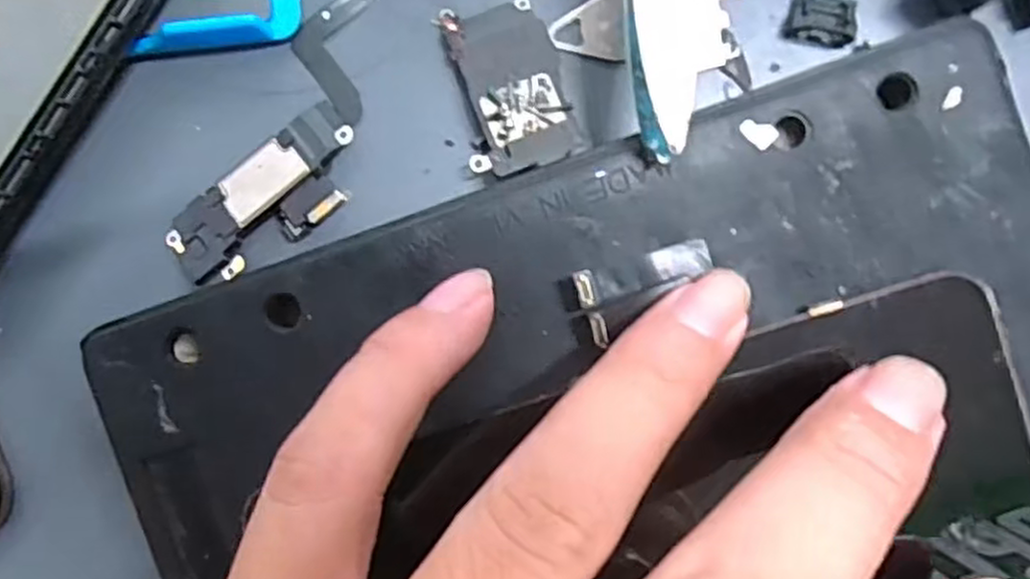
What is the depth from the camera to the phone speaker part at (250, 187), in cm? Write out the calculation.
Edge pixels: (181, 269), (354, 129)
Physical size across the view ≈ 4.5 cm
Size in the image = sqrt((354 - 181)^2 + (269 - 129)^2) = 223 px
Focal length ≈ 730 px
Depth = focal length * physical size / size in the image = 730 * 4.5 / 223 = 14.7 cm
